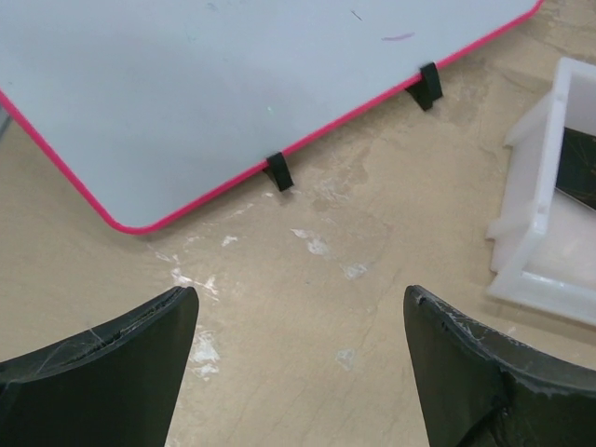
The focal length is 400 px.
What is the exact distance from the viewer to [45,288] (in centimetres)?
32.5

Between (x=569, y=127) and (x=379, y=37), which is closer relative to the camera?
(x=379, y=37)

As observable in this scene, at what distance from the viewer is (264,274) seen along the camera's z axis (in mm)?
327

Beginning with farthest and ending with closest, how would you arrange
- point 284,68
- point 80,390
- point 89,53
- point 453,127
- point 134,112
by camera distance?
point 453,127, point 284,68, point 134,112, point 89,53, point 80,390

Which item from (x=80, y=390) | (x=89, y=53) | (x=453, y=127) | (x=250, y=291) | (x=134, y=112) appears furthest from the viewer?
(x=453, y=127)

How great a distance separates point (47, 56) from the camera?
0.24m

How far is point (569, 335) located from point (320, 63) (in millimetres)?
296

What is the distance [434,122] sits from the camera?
359mm

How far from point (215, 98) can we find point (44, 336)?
0.23 meters

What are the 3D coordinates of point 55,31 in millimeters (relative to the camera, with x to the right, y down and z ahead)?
(-141, -112, 240)

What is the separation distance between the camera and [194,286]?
1.067 ft

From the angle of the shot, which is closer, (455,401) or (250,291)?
(455,401)

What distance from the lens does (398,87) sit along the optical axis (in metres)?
0.33

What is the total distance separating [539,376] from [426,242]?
0.906 ft

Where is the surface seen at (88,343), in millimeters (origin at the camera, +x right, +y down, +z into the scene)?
(-46, 27, 91)

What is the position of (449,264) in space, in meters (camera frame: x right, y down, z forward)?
(0.127, 0.035, 0.328)

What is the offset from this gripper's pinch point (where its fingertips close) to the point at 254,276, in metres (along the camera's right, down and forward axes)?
(-0.035, 0.016, 0.179)

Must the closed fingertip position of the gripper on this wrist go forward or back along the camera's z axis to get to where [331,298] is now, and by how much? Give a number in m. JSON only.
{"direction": "forward", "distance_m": 0.174}

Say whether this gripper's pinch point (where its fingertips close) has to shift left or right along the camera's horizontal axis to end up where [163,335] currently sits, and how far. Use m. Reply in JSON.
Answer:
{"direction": "left", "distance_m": 0.039}

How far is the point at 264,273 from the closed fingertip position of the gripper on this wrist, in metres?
0.18

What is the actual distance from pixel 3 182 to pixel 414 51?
35.9cm

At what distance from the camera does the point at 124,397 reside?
0.310ft

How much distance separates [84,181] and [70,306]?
108 mm

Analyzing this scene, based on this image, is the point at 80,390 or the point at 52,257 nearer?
the point at 80,390

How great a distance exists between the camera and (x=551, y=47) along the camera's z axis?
379 millimetres

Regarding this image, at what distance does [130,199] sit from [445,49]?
0.28 metres

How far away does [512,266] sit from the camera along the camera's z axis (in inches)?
10.86
